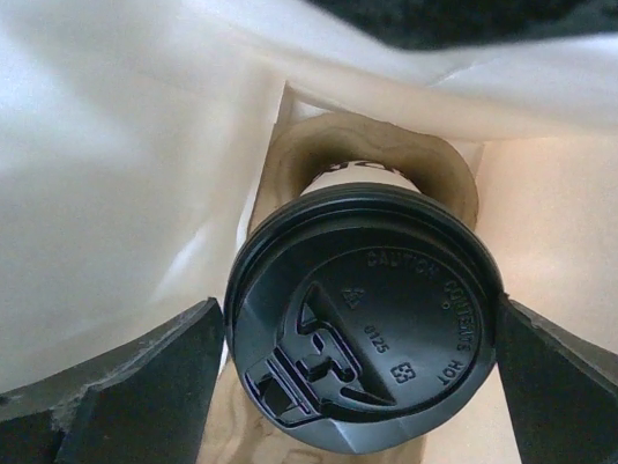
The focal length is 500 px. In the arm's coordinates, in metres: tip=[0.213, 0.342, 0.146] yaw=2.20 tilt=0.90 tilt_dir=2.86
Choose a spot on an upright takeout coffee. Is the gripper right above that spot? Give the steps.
Upright takeout coffee: at (365, 345)
Spot straight below the gripper: (357, 310)
Offset right in the picture ≈ -0.009 m
Offset up in the picture ≈ -0.004 m
Picture right, in the arm's axes = (cos(yaw), sin(yaw)) = (cos(2.20), sin(2.20)) = (-0.589, 0.808)
Picture up, in the arm's axes = (-sin(yaw), cos(yaw)) = (-0.808, -0.589)
Move = offset right × picture right + offset up × picture up = -0.009 × (-0.589, 0.808) + (-0.004) × (-0.808, -0.589) = (0.009, -0.005) m
Target = tip + move = (0.213, 0.342) + (0.009, -0.005) = (0.222, 0.337) m
Distance to move = √(0.009² + (-0.005)²) = 0.010 m
Lined up (within 0.02 m)? 0.010 < 0.02, so yes
